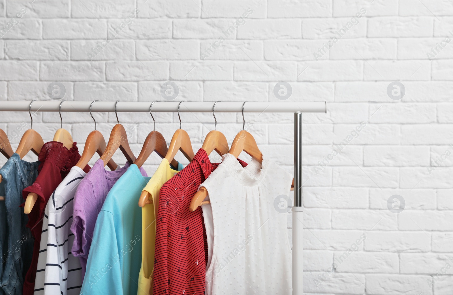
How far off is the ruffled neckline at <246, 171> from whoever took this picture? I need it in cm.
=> Around 118.5 cm.
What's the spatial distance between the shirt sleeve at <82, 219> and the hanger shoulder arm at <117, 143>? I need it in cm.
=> Around 23.5 cm.
